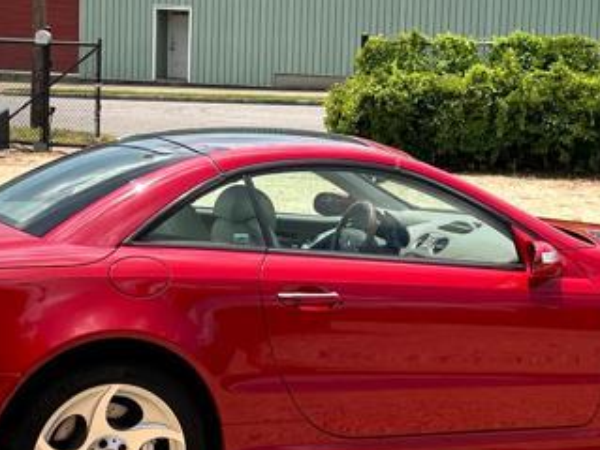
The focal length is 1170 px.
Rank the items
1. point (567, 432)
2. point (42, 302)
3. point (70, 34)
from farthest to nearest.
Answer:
point (70, 34)
point (567, 432)
point (42, 302)

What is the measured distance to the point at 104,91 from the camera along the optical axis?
35015 millimetres

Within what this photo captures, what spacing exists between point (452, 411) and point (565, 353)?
19.4 inches

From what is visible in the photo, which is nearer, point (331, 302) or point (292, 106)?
point (331, 302)

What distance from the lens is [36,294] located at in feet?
12.5

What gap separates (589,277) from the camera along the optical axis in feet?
14.9

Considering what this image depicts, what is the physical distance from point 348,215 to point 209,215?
59 centimetres

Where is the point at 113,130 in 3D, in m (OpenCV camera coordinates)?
(-3.47, -1.75, 21.87)

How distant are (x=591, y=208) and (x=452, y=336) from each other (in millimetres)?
9001

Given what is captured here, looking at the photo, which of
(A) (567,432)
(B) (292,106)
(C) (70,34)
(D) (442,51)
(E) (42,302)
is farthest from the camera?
(C) (70,34)

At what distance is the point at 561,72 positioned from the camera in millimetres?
15940

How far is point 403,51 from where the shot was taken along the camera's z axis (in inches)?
665

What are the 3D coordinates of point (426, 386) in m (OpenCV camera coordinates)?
(0.46, 0.59, 4.31)

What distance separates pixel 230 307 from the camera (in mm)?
4003

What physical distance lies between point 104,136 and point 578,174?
8630 mm

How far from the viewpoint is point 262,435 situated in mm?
4121

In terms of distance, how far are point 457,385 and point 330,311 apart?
1.94ft

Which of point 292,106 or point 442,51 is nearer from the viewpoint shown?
point 442,51

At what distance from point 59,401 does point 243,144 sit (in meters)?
1.29

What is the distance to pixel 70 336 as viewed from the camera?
379cm

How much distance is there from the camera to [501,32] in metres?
36.6

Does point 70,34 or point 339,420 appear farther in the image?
point 70,34

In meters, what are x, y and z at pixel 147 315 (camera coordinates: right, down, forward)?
(-0.50, 0.29, 3.88)
